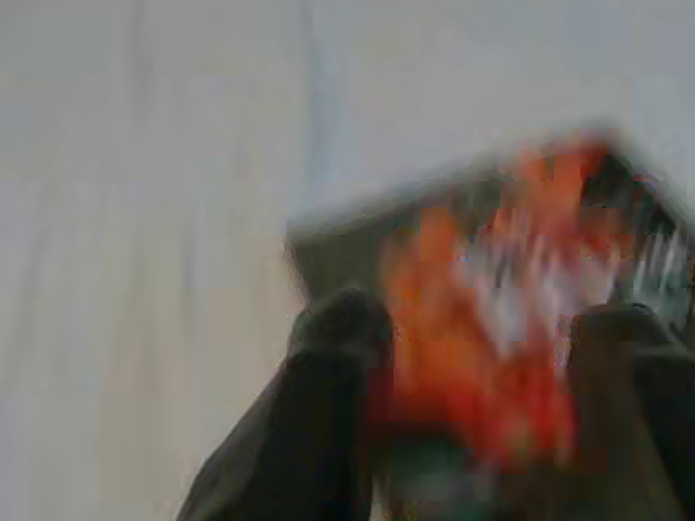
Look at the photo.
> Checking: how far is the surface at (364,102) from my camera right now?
about 31.2 centimeters
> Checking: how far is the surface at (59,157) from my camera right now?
about 30.5 centimeters
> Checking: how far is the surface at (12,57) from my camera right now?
about 36.9 centimeters
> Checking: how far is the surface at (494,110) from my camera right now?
about 29.7 centimeters
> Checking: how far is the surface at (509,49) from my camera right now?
about 33.1 centimeters
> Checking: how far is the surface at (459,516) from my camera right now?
about 17.3 centimeters
